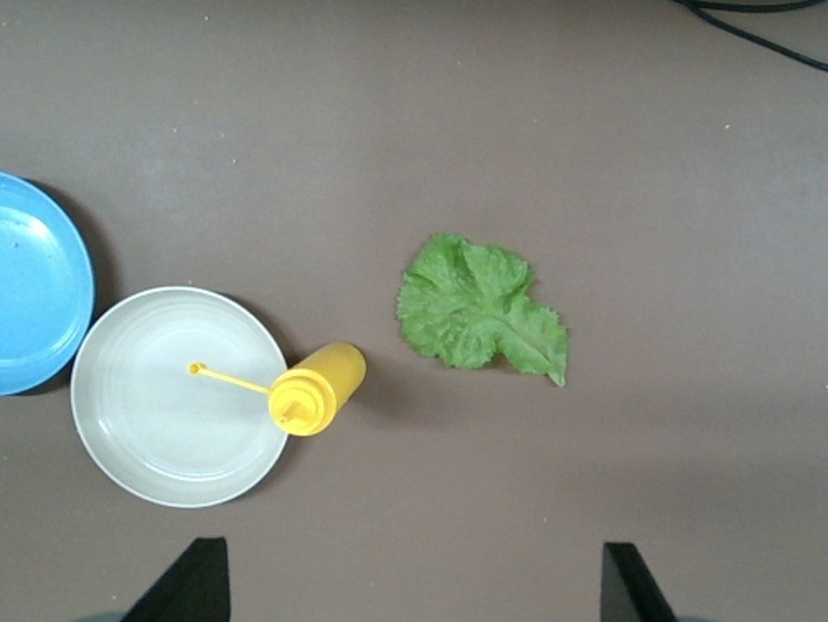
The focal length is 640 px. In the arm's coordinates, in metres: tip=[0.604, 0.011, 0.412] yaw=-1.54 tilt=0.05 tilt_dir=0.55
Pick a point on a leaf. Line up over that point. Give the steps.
Leaf: at (467, 312)
Where the gripper would land: (457, 360)
Error right in the image ≈ 0.009 m
Error up in the image ≈ 0.041 m
Image right, in the arm's axes = (cos(yaw), sin(yaw)) = (cos(-1.54), sin(-1.54)) = (0.031, -1.000)
Image up, in the arm's axes = (-sin(yaw), cos(yaw)) = (1.000, 0.031)
Move = error right × image right + error up × image up = 0.009 × (0.031, -1.000) + 0.041 × (1.000, 0.031) = (0.041, -0.008) m
Target = tip + move = (0.604, 0.011) + (0.041, -0.008) = (0.645, 0.003) m
Distance to move = √(0.041² + (-0.008)²) = 0.042 m
Lined up before the move (within 0.02 m)? 0.042 ≥ 0.02, so no
